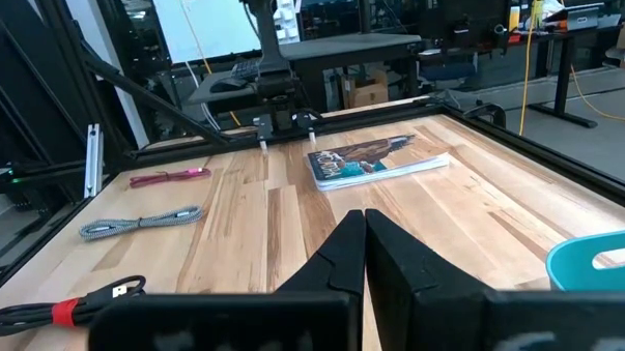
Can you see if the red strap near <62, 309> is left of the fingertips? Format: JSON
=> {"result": true}
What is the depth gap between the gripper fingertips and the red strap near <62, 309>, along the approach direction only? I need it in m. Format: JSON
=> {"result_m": 0.142}
